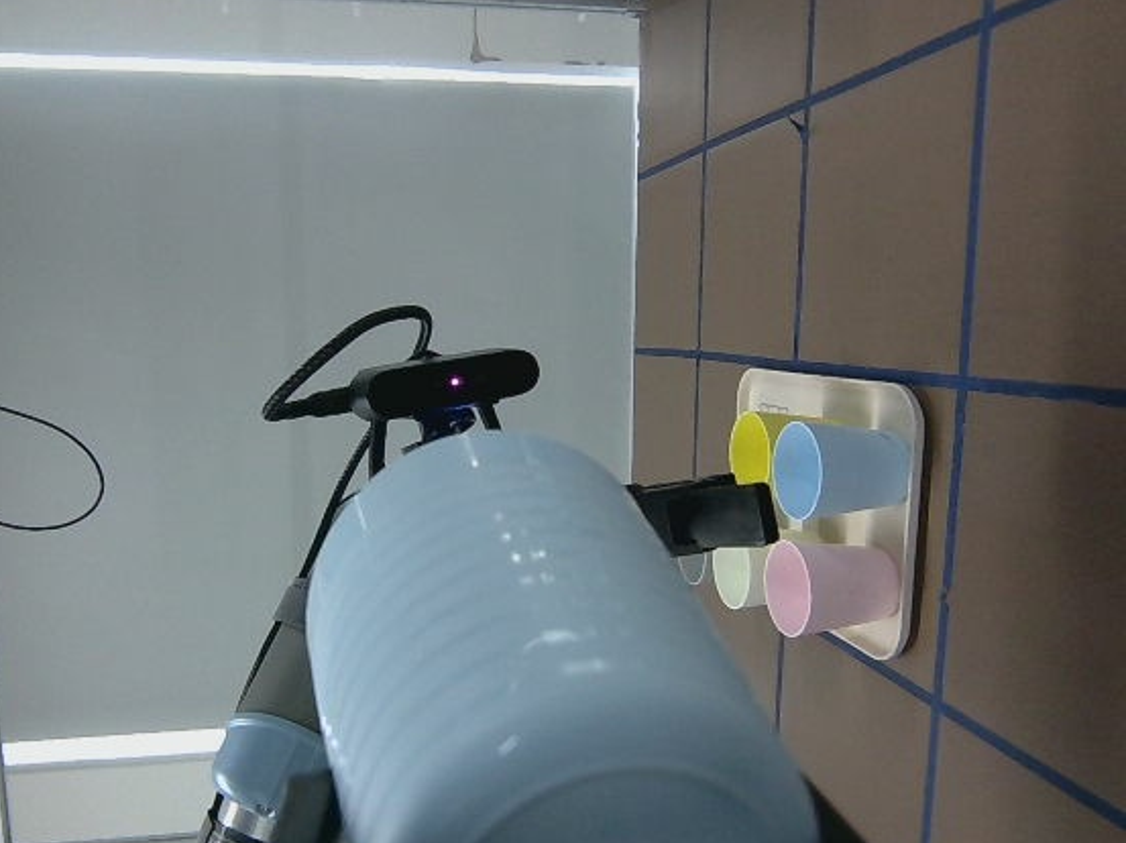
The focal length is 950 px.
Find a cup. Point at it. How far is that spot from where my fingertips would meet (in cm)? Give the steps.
Where the fingertips would meet: pixel (548, 813), depth ≈ 16.0 cm
Cup: pixel (821, 585), depth ≈ 72.0 cm
Ahead = object depth − fingertip depth = 72.0 − 16.0 = 56.0 cm
Right of the fingertips ≈ 24.9 cm
Down from the fingertips ≈ 2.8 cm
Straight-line distance = √(ahead² + right² + down²) = √(56.0² + 24.9² + 2.8²) = 61.4 cm
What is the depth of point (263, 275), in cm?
221.3
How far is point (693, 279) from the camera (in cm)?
113.6
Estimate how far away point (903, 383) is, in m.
0.733
